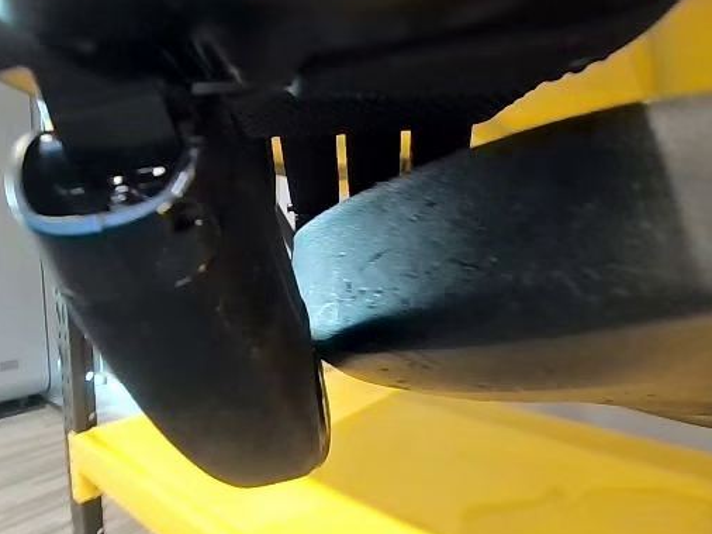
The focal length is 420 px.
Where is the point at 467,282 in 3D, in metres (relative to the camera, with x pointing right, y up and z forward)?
(0.016, -0.002, 0.063)

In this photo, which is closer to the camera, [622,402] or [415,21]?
[415,21]

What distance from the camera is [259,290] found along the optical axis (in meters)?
0.062

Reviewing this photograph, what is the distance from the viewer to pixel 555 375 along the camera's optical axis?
62 millimetres

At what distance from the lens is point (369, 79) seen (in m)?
0.057

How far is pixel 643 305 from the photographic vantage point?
0.051m

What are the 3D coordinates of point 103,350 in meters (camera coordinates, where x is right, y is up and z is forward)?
(-0.037, -0.012, 0.059)

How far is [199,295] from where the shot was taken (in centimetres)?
5.5

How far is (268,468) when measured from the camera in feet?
0.261

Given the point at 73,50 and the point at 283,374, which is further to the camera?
the point at 283,374

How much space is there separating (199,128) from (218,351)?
3.1 cm

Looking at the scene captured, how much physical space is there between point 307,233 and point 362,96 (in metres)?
0.035

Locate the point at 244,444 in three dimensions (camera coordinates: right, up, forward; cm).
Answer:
(-2.0, -3.1, 7.3)

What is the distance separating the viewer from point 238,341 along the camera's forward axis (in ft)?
0.203

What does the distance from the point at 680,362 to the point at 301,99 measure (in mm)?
62

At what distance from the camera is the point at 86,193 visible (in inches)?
1.99

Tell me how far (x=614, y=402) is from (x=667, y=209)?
39 mm

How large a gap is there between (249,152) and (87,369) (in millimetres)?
605

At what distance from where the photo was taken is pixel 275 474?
82 millimetres

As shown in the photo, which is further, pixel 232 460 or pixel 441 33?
pixel 232 460

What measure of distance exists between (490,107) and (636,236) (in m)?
0.030
